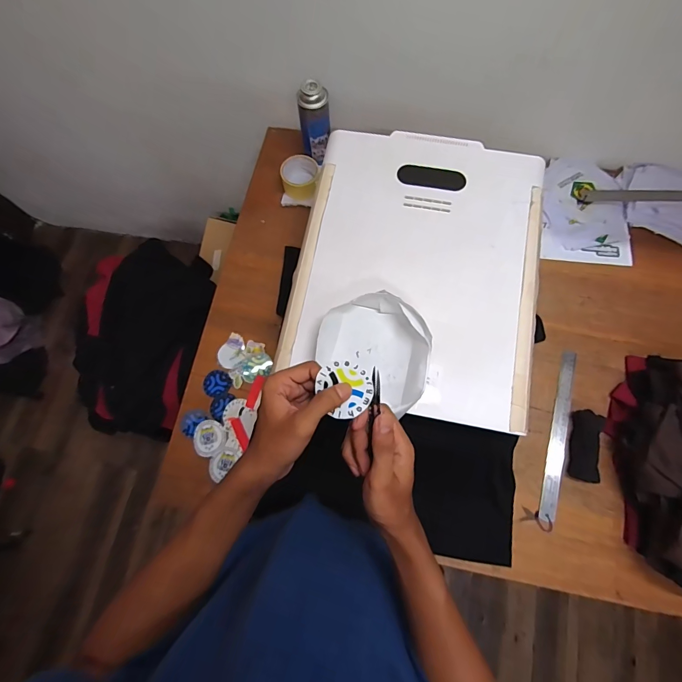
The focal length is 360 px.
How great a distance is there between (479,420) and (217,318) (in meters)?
0.537

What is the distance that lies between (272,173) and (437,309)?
1.825ft

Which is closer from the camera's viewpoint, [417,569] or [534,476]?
[417,569]

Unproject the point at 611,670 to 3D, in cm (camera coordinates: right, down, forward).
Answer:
(91.4, 111.5, 122.6)

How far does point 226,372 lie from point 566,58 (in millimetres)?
1089

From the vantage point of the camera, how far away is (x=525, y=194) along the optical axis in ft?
2.089

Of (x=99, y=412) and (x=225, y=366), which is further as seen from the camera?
(x=99, y=412)

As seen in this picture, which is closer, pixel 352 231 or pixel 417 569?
pixel 417 569

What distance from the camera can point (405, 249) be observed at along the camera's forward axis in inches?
24.43

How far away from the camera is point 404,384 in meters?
0.549

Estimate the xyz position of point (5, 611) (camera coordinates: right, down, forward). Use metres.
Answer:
(-1.242, 1.003, 1.343)

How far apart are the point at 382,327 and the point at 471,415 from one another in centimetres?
18.9

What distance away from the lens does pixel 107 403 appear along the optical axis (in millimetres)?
869

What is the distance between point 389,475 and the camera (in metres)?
0.344

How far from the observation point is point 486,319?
58.6 centimetres

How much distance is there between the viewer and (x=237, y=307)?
2.494 feet

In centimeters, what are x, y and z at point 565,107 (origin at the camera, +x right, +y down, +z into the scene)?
(57.5, -59.8, 92.8)

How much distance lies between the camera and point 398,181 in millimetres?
655

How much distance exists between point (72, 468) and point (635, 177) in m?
2.042

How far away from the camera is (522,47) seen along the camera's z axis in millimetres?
940

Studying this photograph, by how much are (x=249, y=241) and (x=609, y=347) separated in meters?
0.793

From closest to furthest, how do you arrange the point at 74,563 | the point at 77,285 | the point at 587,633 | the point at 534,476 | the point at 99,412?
the point at 534,476 < the point at 99,412 < the point at 587,633 < the point at 74,563 < the point at 77,285

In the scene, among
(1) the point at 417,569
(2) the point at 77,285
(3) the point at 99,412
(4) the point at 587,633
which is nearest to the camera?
(1) the point at 417,569
